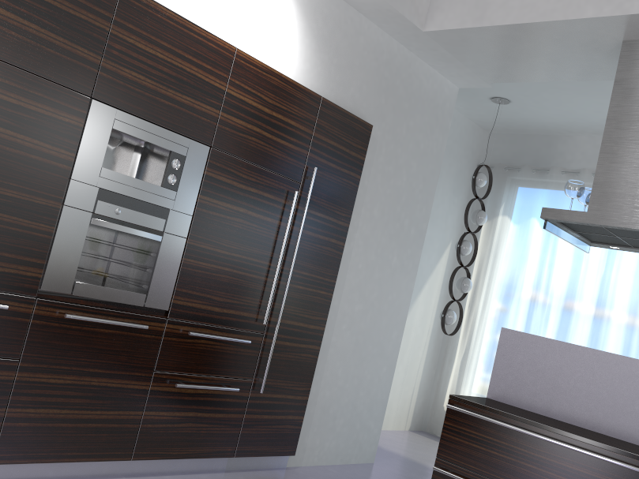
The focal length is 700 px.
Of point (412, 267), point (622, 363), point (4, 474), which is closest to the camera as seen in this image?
point (4, 474)

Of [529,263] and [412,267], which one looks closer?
[412,267]

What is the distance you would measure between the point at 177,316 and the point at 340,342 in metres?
1.62

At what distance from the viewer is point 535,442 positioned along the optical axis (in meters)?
3.71

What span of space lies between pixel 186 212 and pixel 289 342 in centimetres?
128

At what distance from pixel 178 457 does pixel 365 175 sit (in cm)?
236

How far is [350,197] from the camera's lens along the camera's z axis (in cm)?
497

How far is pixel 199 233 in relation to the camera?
3.98 m

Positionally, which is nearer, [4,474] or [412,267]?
[4,474]

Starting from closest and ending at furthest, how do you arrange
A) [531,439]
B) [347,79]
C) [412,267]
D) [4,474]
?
1. [4,474]
2. [531,439]
3. [347,79]
4. [412,267]

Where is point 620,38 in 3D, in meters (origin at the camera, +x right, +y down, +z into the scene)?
(1.86, -1.24, 4.39)

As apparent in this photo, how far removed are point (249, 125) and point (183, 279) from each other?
3.29 ft

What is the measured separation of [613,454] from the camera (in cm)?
347

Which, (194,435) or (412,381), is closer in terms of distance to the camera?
(194,435)

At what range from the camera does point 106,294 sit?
357 centimetres

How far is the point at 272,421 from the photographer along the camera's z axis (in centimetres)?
466

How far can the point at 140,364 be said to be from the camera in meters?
3.79

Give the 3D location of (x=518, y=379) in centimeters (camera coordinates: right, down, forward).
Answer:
(120, 84, 432)

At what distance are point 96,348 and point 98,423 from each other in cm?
41

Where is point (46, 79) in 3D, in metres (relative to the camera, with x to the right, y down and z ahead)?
(-1.26, -0.74, 3.18)

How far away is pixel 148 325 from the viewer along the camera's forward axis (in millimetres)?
3797

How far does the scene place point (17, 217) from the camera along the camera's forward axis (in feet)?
10.3

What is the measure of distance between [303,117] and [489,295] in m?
4.06
